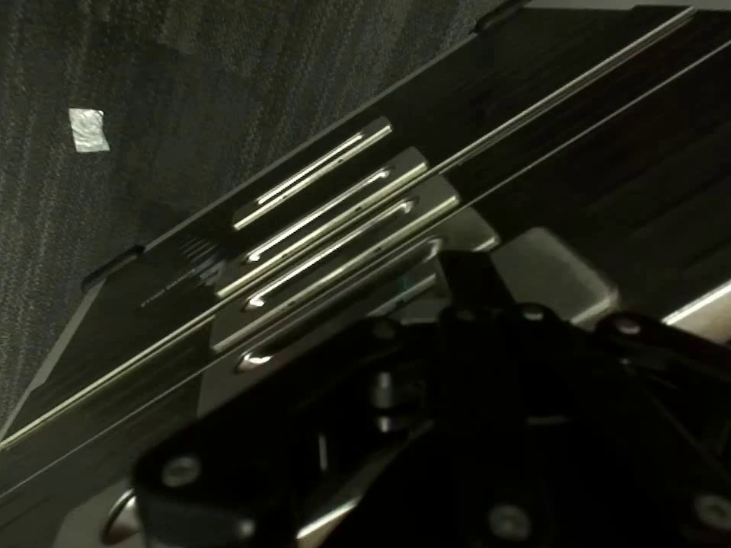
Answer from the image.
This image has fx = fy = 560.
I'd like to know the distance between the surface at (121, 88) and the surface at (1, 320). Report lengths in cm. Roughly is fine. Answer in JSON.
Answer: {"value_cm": 47}
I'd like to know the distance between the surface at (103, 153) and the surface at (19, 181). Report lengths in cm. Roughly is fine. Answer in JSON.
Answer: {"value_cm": 14}
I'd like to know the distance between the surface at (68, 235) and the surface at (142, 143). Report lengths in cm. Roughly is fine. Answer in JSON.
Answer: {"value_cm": 21}
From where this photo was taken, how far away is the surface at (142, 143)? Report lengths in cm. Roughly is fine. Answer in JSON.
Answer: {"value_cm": 91}
